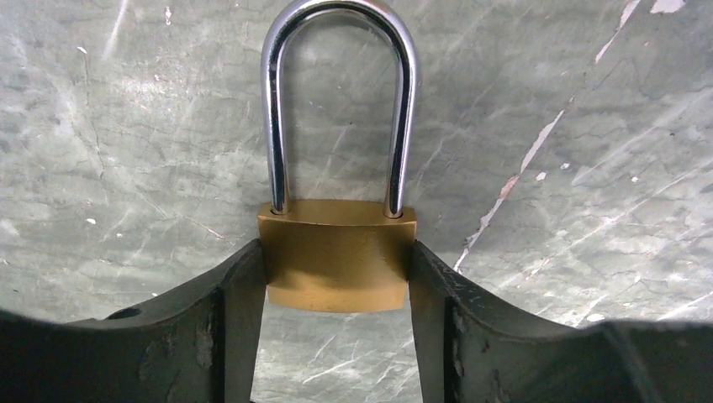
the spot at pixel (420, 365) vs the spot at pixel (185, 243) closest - The spot at pixel (420, 365).
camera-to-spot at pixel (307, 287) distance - 5.6 in.
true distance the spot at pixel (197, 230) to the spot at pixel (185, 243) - 0.4 in.
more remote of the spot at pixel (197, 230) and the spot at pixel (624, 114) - The spot at pixel (197, 230).
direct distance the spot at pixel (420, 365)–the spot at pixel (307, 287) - 2.0 in.
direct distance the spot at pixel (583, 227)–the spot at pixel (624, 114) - 1.9 in.
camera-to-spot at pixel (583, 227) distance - 5.8 in.
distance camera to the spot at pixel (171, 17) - 4.1 in.
